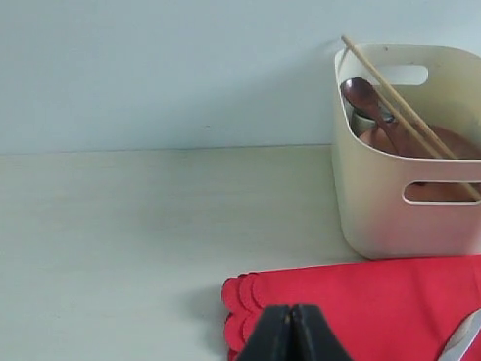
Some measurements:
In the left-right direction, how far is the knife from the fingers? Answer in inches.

Right 6.3 in.

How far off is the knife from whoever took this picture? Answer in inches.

17.1 in.

